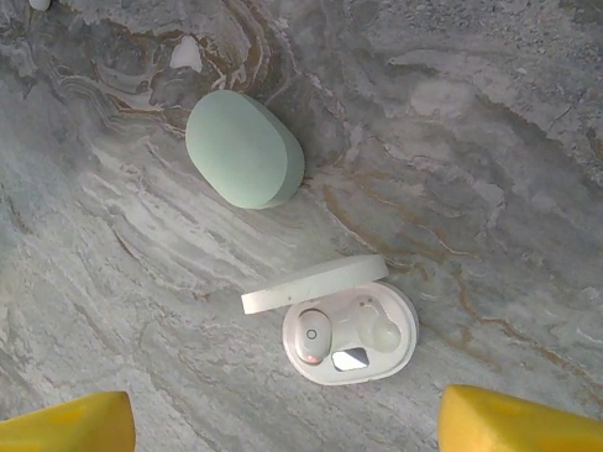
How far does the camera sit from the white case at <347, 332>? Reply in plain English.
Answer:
It's about 20.1 centimeters away.
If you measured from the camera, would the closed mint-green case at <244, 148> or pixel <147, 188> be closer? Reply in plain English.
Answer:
Looks like the closed mint-green case at <244, 148>.
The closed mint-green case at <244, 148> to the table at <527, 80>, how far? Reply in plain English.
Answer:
Just about 11.4 centimeters.
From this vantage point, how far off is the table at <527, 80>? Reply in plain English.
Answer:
Depth: 18.4 centimeters.
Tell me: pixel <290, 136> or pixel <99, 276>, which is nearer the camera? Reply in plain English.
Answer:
Pixel <290, 136> sits closer.
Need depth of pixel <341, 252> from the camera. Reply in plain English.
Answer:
About 21.9 centimeters from the camera.
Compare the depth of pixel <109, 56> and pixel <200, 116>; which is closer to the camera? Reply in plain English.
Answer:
That's pixel <200, 116>.
